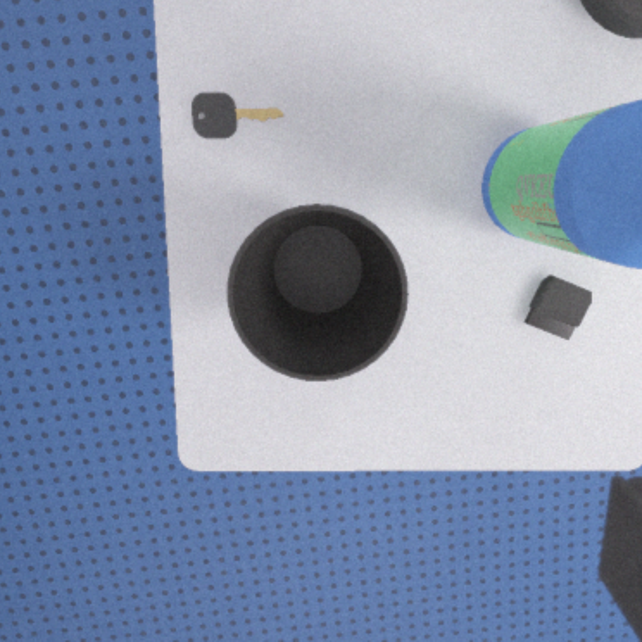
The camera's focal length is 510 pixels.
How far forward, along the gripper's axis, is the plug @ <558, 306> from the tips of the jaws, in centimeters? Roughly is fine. Around 26 cm forward.
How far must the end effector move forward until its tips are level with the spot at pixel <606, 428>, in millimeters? The spot at pixel <606, 428>: 272 mm.
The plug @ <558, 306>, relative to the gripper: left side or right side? I'd say right.
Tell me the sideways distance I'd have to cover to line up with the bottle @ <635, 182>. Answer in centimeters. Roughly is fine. Probably 11 cm to the right.
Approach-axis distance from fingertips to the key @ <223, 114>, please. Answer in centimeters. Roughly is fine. Approx. 25 cm.
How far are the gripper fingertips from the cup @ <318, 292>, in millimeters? It's 253 mm.
